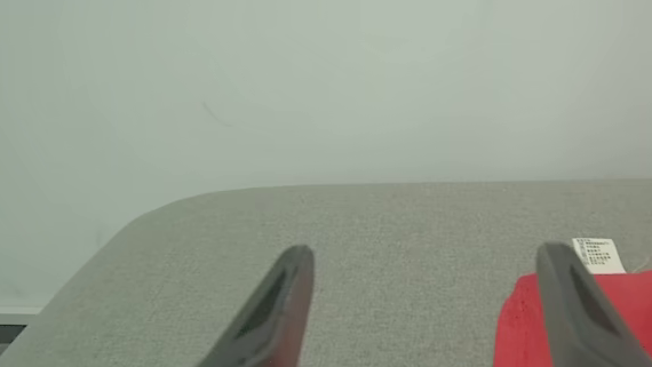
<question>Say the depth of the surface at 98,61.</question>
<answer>0.709 metres</answer>
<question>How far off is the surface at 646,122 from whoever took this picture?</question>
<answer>0.602 metres</answer>
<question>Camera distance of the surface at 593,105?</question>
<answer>0.607 metres</answer>
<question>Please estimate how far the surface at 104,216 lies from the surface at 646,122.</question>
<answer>0.704 metres</answer>
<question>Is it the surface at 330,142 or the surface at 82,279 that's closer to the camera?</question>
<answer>the surface at 82,279</answer>
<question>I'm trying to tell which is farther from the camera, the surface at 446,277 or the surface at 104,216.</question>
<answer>the surface at 104,216</answer>
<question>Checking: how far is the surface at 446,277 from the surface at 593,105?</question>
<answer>0.368 metres</answer>
